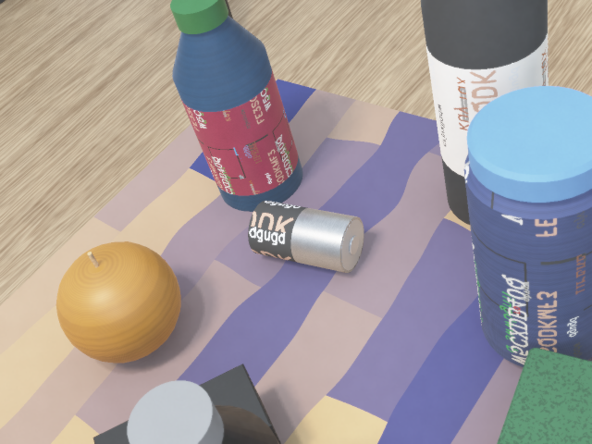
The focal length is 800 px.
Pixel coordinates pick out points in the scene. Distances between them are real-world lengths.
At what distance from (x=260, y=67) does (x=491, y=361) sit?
207 millimetres

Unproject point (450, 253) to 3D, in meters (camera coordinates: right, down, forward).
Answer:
(0.089, 0.018, 0.461)

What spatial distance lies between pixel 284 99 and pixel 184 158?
8.8cm

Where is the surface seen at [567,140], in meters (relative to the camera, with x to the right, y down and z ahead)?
(0.106, -0.032, 0.312)

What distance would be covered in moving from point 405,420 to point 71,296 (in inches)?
7.30

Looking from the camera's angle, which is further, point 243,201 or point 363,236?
point 243,201

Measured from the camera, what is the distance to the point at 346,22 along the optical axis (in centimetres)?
179.6

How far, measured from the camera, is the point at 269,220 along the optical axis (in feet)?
1.536

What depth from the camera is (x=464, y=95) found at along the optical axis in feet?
1.314

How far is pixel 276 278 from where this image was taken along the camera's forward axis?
0.479 m

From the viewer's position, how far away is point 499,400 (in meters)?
0.391

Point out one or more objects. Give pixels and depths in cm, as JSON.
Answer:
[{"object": "battery", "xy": [306, 236], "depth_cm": 45.6}, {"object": "jar", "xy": [533, 220], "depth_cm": 31.5}]

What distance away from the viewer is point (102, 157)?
65.26 inches

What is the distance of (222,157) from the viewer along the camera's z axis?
49.3 centimetres

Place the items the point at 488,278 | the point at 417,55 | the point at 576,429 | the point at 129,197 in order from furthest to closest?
the point at 417,55 → the point at 129,197 → the point at 488,278 → the point at 576,429

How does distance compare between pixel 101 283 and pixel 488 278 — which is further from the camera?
pixel 101 283

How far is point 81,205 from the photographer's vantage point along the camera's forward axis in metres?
1.564
